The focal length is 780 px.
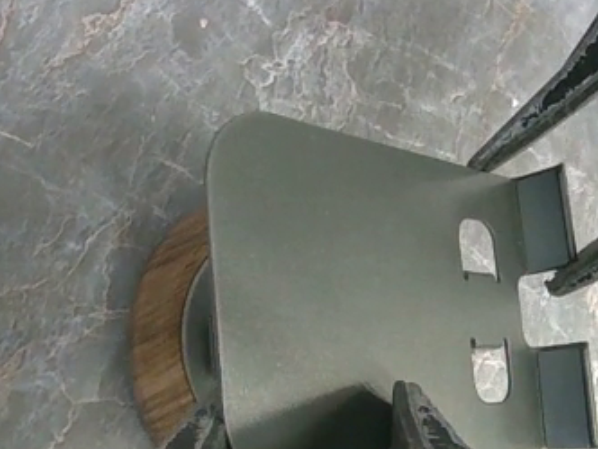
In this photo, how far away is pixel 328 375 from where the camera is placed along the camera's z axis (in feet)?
0.46

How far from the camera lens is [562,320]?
0.29 meters

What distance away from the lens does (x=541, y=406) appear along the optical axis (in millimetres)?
179

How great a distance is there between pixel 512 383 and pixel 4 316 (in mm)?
125

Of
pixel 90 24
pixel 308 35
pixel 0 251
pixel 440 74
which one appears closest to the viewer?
pixel 0 251

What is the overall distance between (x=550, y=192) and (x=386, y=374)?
68mm

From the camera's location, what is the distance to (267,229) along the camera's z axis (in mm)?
138

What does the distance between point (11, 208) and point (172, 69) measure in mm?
64

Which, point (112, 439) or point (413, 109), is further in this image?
point (413, 109)

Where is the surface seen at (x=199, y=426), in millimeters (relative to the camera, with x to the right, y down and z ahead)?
(-15, 30, 115)

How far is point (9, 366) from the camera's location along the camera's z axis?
0.19 meters

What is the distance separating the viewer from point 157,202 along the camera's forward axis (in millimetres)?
224

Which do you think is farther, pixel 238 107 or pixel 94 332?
pixel 238 107

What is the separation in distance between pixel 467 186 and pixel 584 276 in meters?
0.03

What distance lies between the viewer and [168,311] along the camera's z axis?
0.657ft

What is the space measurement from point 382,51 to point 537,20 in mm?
86

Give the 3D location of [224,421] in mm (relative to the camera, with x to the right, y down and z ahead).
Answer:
(-12, 30, 119)

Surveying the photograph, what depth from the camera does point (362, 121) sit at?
26.7 centimetres

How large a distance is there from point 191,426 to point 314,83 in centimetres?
16.6

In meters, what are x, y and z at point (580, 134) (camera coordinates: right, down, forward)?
(0.117, -0.037, 0.322)

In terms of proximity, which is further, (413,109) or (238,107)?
(413,109)

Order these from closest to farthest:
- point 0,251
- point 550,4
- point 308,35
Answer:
point 0,251
point 308,35
point 550,4

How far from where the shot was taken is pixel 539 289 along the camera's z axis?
0.29 m
